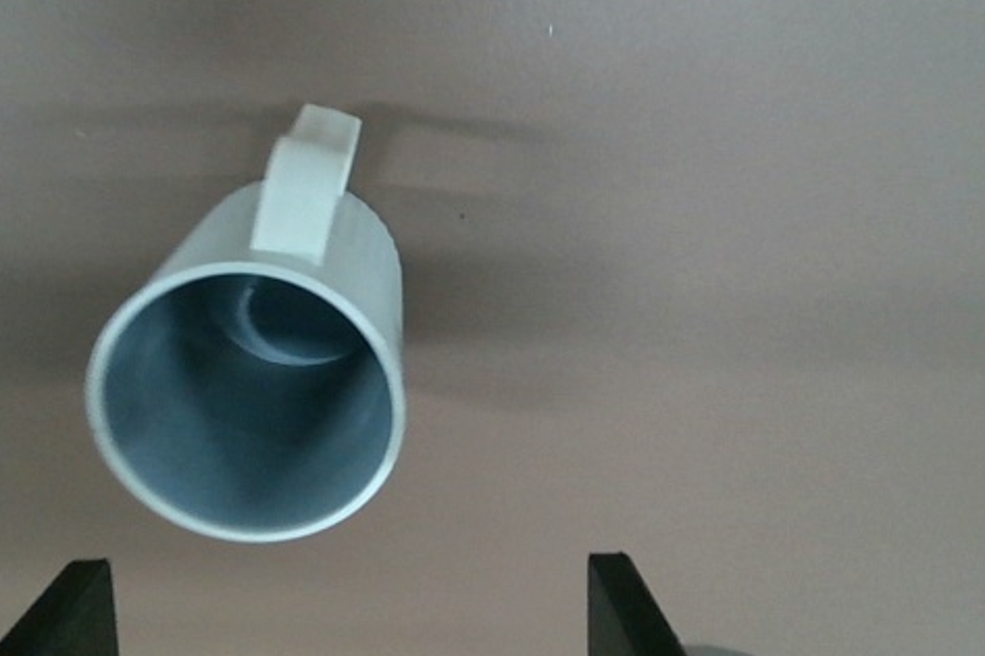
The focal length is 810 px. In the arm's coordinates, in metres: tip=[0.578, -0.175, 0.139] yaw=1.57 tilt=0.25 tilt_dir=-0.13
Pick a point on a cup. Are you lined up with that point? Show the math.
Cup: at (246, 405)
Spot straight below the gripper: (372, 408)
Error right in the picture ≈ -0.046 m
Error up in the picture ≈ -0.025 m
Picture right, in the arm's axes = (cos(yaw), sin(yaw)) = (cos(1.57), sin(1.57)) = (0.001, 1.000)
Picture up, in the arm's axes = (-sin(yaw), cos(yaw)) = (-1.000, 0.001)
Move = error right · picture right + error up · picture up = -0.046 · (0.001, 1.000) + (-0.025) · (-1.000, 0.001) = (0.025, -0.046) m
Target = tip + move = (0.578, -0.175) + (0.025, -0.046) = (0.603, -0.221) m
Length of the move = √(0.025² + (-0.046)²) = 0.052 m
Lined up (within 0.02 m)? 0.052 ≥ 0.02, so no
